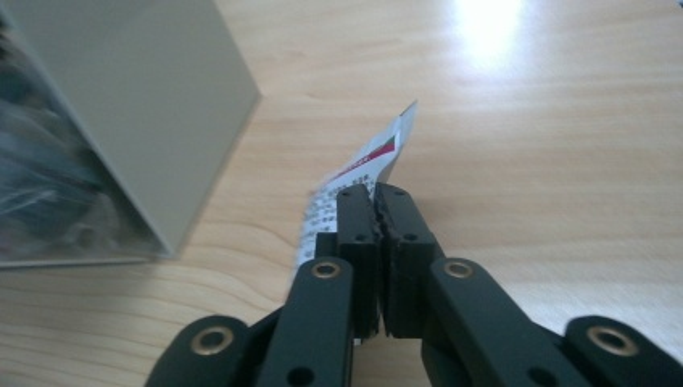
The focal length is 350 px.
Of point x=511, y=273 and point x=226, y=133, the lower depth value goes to point x=511, y=273.
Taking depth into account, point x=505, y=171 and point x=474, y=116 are 3.9 cm apart.
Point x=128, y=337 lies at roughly 15.3 cm from the camera.
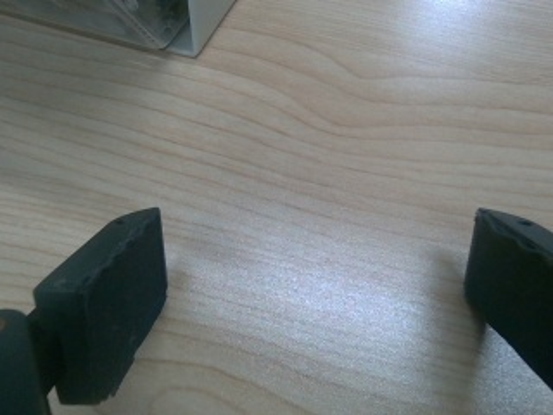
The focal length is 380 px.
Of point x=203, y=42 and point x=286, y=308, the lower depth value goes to point x=286, y=308.
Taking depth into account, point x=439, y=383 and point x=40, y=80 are 16.8 cm apart.
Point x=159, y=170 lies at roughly 12.4 cm from the camera.
